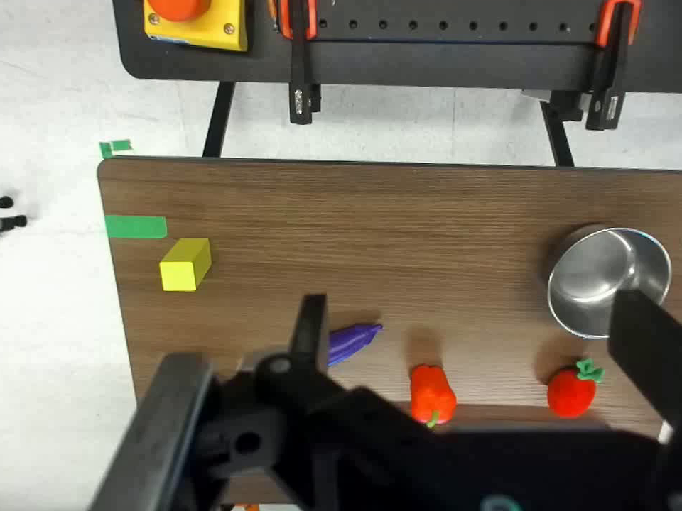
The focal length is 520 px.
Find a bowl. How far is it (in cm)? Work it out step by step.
Pixel: (609, 260)
Edges: (550, 309), (658, 242)
Size in the image = √((658 - 550)² + (309 - 242)²) = 127 px
Real size ≈ 12.1 cm
Depth = focal length × real size / size in the image = 520 × 12.1 / 127 = 49.5 cm
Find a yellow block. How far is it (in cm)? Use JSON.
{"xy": [187, 261], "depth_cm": 46.6}
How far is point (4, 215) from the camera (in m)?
1.200
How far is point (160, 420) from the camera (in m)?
0.095
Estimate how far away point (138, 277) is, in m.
0.542
